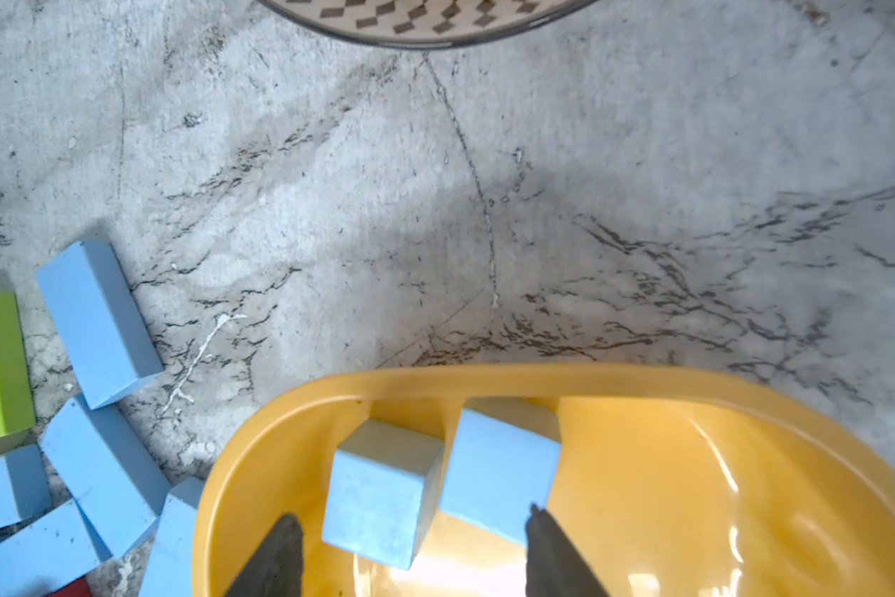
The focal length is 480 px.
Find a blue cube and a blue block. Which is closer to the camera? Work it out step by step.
Blue cube: at (505, 444), depth ~ 13.8 cm
Blue block: at (99, 323), depth ~ 19.6 cm
Depths: 13.8 < 19.6
Closer to the camera: blue cube
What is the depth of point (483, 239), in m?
0.17
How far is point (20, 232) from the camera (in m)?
0.23
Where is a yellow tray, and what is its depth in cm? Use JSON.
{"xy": [774, 562], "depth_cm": 13.7}
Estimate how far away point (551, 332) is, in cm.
16.4
